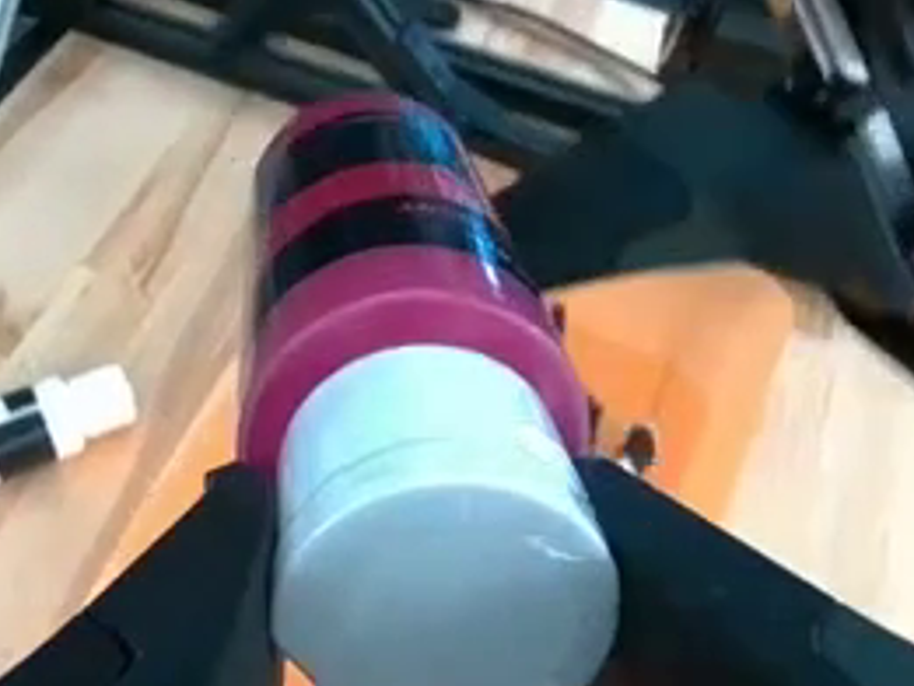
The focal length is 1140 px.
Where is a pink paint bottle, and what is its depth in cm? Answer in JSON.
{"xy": [418, 411], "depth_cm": 8.9}
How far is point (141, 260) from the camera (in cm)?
55.7
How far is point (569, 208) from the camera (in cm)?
17.9
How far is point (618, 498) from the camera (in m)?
0.097
